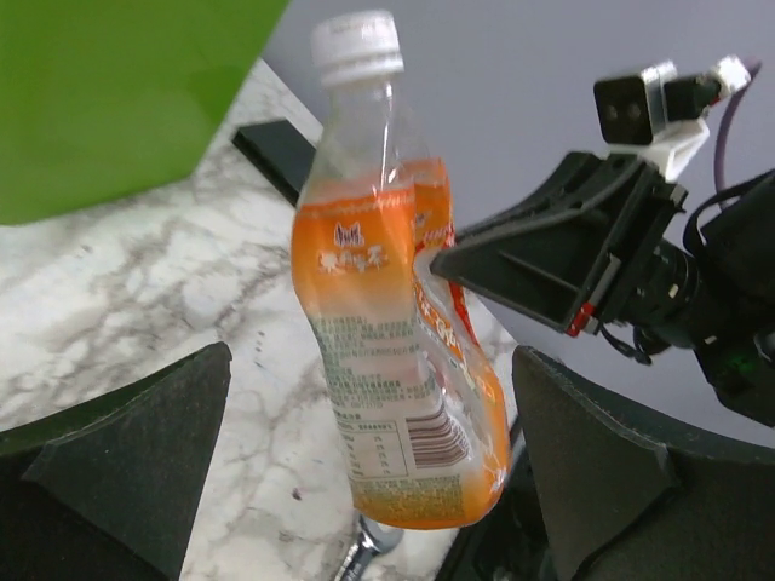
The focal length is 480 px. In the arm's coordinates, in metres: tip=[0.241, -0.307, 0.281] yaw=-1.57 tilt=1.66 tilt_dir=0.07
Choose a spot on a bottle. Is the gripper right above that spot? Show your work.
Bottle: at (415, 393)
Spot straight below the gripper: (369, 356)
Gap right in the picture ≈ 0.018 m
Gap up in the picture ≈ -0.007 m
Picture right, in the arm's axes = (cos(yaw), sin(yaw)) = (cos(-1.57), sin(-1.57)) = (0.001, -1.000)
Picture up, in the arm's axes = (-sin(yaw), cos(yaw)) = (1.000, 0.001)
Move = gap right * picture right + gap up * picture up = 0.018 * (0.001, -1.000) + (-0.007) * (1.000, 0.001) = (-0.007, -0.018) m
Goal = tip + move = (0.241, -0.307) + (-0.007, -0.018) = (0.234, -0.325) m
Distance to move = sqrt((-0.007)^2 + (-0.018)^2) = 0.019 m
Lined up (within 0.02 m)? 0.019 < 0.02, so yes
